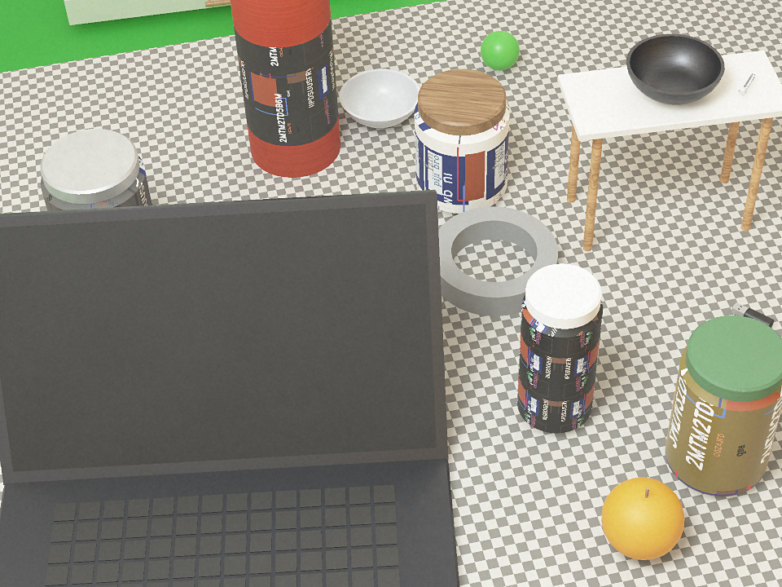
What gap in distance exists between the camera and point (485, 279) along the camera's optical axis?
51.38 inches

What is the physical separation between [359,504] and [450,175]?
0.338 metres

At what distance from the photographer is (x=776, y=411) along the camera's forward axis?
1.074 meters

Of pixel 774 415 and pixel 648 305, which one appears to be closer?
pixel 774 415

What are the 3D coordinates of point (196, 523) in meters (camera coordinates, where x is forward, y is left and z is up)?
(1.122, 0.149, -0.176)

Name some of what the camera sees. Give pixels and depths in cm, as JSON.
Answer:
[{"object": "jar", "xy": [559, 347], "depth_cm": 110.2}]

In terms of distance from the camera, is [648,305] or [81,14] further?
[81,14]

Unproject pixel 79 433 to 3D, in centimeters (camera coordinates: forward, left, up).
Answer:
(114.4, 24.3, -10.9)

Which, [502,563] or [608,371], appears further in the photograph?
[608,371]

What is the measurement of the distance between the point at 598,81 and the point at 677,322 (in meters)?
0.217

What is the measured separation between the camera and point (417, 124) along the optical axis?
1.312 m

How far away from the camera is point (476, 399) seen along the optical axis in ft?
3.978

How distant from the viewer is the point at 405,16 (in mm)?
1571

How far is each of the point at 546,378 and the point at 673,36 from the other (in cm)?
33.4

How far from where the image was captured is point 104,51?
2984 millimetres

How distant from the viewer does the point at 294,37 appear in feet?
4.215

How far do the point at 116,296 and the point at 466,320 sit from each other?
12.47 inches

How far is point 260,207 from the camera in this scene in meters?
1.097
